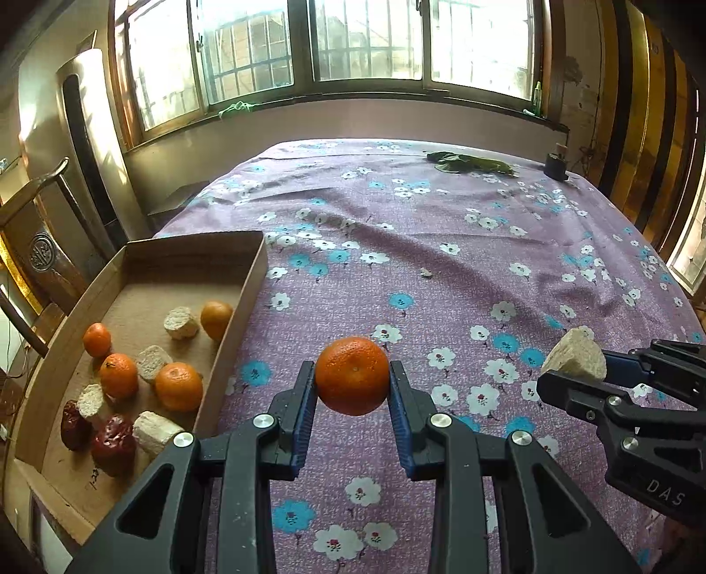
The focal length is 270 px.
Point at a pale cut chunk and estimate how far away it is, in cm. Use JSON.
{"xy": [577, 357], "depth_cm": 9.9}
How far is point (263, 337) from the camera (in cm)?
20.7
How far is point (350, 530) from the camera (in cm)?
10.8
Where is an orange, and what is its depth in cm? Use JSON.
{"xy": [351, 375], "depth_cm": 10.4}
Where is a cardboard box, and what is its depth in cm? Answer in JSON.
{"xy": [150, 277], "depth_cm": 25.4}
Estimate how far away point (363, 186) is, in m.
0.397
